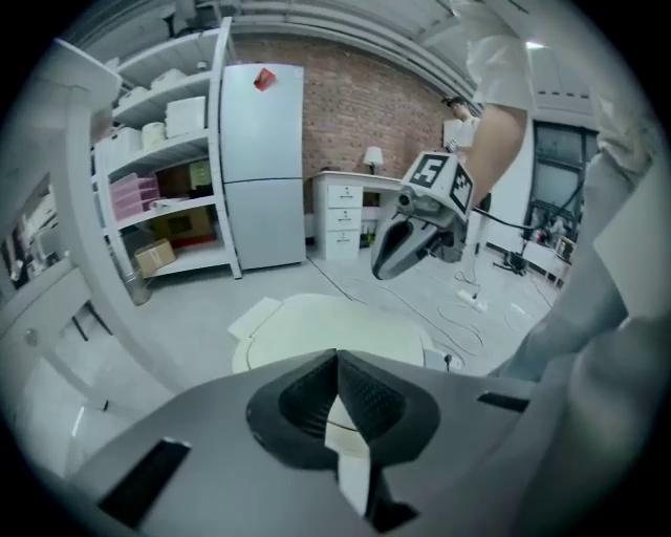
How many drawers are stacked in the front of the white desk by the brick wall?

Three

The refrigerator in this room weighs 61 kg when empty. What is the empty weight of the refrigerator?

61 kg

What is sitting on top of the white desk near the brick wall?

A small lamp

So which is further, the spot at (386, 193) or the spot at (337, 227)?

the spot at (386, 193)

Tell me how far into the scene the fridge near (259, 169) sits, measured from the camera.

about 2.9 feet

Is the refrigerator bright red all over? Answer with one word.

No

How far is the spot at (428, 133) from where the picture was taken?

about 5.6 feet

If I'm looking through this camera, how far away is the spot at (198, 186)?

about 2.5 feet

